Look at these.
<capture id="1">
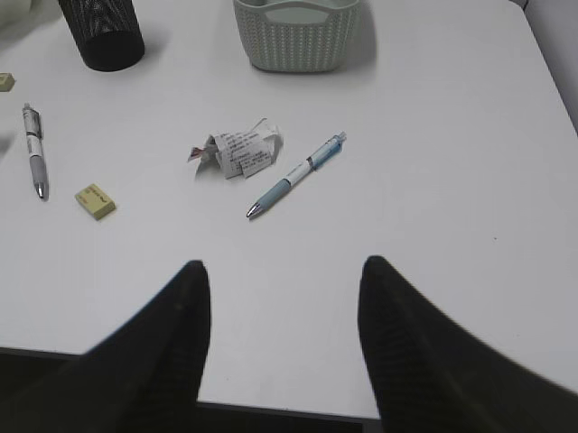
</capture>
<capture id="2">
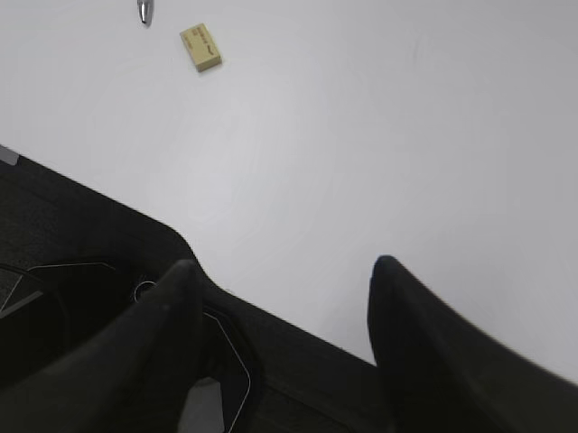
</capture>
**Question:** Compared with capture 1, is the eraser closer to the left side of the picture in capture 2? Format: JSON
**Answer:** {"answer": "no"}

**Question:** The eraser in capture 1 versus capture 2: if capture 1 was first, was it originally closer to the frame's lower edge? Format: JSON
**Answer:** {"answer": "yes"}

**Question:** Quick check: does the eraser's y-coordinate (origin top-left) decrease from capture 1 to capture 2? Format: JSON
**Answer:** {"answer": "yes"}

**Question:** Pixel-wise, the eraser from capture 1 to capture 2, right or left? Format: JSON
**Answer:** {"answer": "right"}

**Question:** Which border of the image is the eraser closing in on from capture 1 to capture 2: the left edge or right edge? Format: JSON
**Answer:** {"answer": "right edge"}

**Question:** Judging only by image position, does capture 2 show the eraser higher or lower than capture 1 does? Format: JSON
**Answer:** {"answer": "higher"}

